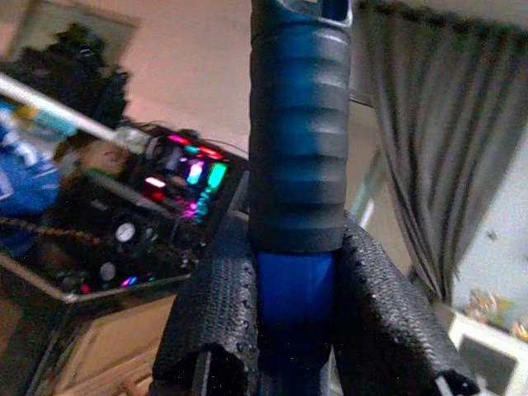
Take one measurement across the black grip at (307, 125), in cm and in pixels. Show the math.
Physical span ≈ 2.1 cm
Opposite edges: (251, 124), (347, 126)
Apparent span = sqrt((347 - 251)^2 + (126 - 124)^2) = 96 px
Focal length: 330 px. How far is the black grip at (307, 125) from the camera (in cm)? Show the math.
Depth = focal length * physical span / apparent span = 330 * 2.1 / 96 = 7.2 cm
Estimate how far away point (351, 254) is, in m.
0.072
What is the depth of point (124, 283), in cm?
91.2
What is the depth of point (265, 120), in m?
0.069
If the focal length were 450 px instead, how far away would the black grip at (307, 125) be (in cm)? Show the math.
Depth = focal length * physical span / apparent span = 450 * 2.1 / 96 = 9.8 cm
